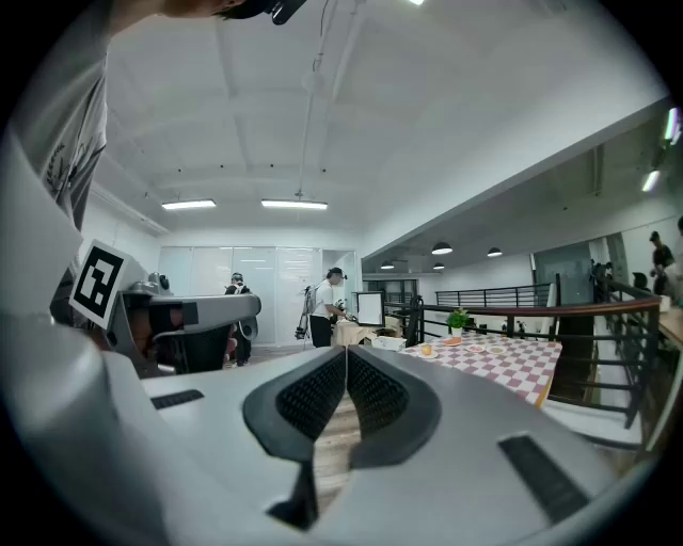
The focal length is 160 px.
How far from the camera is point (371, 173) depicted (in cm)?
322.1

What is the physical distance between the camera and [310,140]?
7.626ft

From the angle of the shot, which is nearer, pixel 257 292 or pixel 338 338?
pixel 338 338

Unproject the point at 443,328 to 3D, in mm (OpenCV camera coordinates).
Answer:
(4922, 3002, 7186)

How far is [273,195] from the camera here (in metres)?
3.590

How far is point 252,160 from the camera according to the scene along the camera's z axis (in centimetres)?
254.6

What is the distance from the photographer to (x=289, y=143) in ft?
7.700

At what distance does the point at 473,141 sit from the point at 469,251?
6541mm

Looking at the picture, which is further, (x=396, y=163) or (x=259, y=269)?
(x=259, y=269)

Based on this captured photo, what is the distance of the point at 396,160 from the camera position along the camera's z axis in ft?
8.698

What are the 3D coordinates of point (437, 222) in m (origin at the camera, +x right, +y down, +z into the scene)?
(1.292, -0.678, 2.072)

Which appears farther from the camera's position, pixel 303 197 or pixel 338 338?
pixel 303 197

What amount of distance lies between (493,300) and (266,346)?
8.580m

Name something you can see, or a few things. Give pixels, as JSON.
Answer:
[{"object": "table", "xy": [503, 357]}]

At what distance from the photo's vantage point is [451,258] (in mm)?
7047

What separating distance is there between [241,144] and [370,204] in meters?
3.106

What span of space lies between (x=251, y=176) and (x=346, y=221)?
2600 mm

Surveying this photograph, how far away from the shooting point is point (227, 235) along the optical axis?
3471mm
